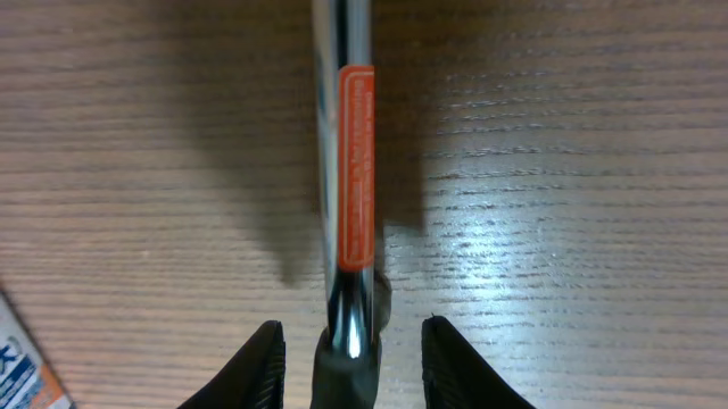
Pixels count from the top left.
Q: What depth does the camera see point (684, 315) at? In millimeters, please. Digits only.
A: 110
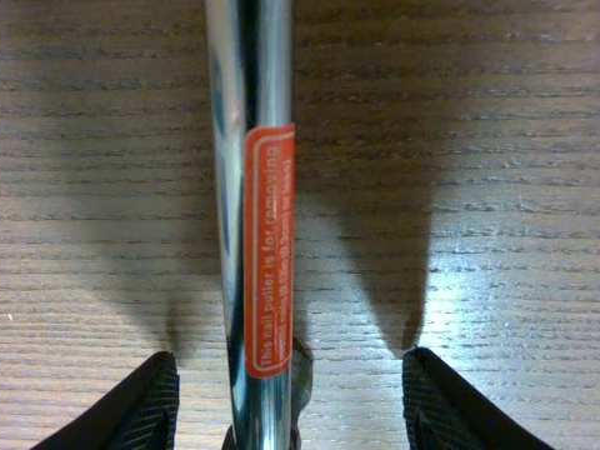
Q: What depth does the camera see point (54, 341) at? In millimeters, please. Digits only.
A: 103
